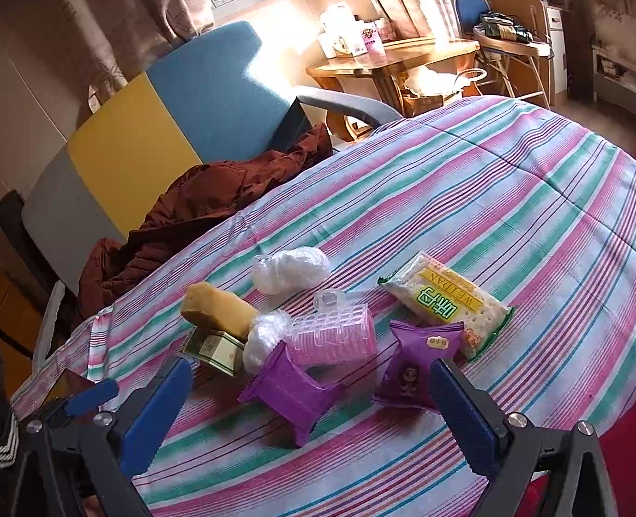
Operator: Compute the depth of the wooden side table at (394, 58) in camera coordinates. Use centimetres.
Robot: Close to 71.8 cm.
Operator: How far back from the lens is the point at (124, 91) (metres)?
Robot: The depth is 0.644 m.
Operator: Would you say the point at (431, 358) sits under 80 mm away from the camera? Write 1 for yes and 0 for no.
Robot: 0
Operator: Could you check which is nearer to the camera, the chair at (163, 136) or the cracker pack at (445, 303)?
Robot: Closer: the cracker pack
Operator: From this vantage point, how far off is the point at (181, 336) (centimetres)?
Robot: Looks like 29.4 cm.
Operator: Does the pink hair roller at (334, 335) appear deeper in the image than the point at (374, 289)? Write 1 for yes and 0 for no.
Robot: 0
